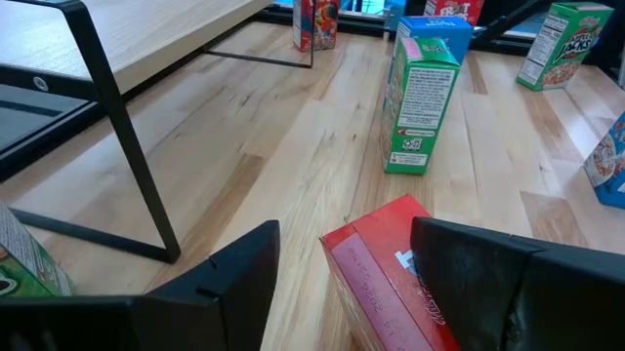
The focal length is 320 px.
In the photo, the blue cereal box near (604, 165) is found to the right of the gripper.
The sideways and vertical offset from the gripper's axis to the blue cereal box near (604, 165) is 29.4 cm to the right and 4.4 cm down.
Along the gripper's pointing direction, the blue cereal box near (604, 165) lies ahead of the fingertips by 22.1 cm.
